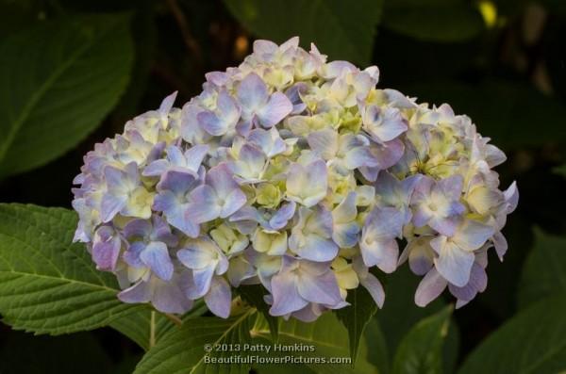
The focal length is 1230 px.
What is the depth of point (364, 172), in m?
0.45
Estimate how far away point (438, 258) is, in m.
0.45
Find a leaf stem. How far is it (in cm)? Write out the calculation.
Location: (152, 329)
Endpoints: (150, 348), (153, 310)
Size in pixels = √((153 - 150)² + (348 - 310)²) = 38 px
True size ≈ 1.7 cm
Distance from the camera = focal length · true size / size in pixels = 1230 · 1.7 / 38 = 55.0 cm
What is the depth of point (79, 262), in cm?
52.6
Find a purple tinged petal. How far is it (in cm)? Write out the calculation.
Location: (452, 261)
Endpoints: (437, 237), (467, 282)
Size in pixels = √((467 - 437)² + (282 - 237)²) = 54 px
True size ≈ 2.0 cm
Distance from the camera = focal length · true size / size in pixels = 1230 · 2.0 / 54 = 45.6 cm
